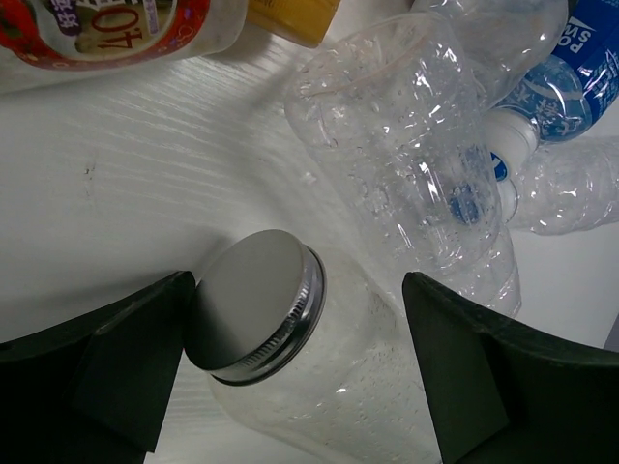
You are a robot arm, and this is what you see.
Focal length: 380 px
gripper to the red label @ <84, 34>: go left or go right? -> left
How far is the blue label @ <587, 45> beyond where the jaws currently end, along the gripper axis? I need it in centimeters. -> 9.6 centimeters
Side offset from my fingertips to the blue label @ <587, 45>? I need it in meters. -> 0.133 meters to the right
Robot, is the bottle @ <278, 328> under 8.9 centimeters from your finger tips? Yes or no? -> yes
